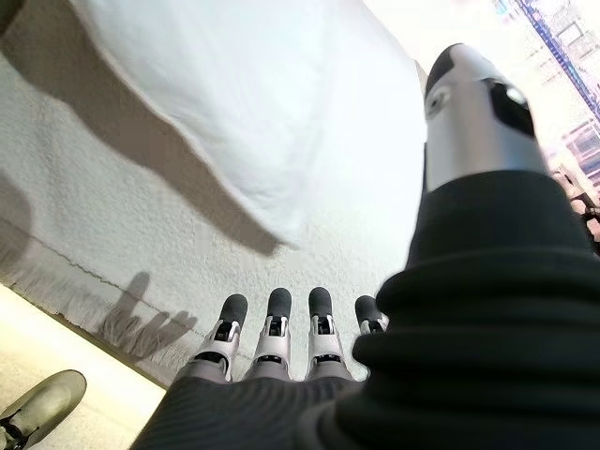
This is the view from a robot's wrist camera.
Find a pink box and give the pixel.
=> Pink box not visible.
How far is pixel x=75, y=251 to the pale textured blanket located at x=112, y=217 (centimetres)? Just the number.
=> 5.1
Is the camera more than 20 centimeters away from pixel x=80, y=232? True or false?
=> True.
